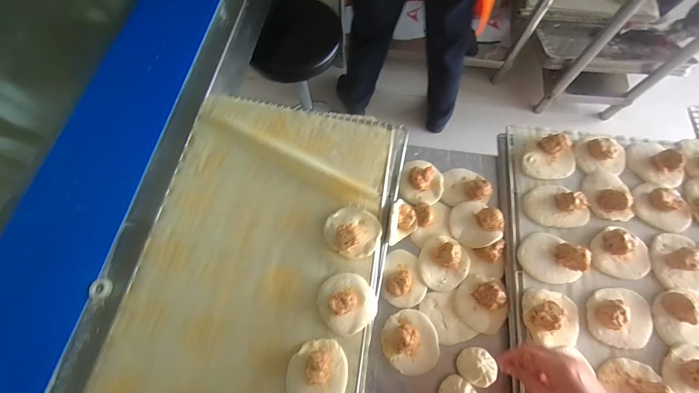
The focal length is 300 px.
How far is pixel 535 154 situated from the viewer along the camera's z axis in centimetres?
58.0

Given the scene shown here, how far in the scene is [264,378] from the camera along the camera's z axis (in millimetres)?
456

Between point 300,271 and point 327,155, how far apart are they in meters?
0.219

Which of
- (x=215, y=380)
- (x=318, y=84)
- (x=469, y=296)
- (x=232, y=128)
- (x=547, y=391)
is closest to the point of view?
(x=547, y=391)

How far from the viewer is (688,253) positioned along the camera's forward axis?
19.03 inches

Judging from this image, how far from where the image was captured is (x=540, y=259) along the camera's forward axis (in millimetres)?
505

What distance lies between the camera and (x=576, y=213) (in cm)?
54.2

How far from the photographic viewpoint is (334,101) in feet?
5.168

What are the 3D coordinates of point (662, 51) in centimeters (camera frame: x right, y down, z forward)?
(142.5, -66.1, 136.4)

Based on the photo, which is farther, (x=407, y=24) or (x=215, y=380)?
(x=407, y=24)

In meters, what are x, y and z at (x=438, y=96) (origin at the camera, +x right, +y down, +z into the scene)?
(0.385, -0.433, 1.293)

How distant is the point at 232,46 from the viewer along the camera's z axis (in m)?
0.698

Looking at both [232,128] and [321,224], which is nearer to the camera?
[321,224]

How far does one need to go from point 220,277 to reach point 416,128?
1.467 metres

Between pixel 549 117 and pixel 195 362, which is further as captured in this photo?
pixel 549 117

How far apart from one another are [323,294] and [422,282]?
174 millimetres

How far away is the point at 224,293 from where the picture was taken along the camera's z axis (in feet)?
1.624

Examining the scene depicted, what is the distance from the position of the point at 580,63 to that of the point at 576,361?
1341mm

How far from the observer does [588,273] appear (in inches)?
20.04

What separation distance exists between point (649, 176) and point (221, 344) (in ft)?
2.696

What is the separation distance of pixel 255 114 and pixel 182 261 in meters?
0.301

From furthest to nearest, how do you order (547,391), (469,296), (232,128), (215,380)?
(232,128), (469,296), (215,380), (547,391)

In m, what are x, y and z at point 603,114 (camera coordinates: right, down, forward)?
(1.299, -0.420, 1.531)
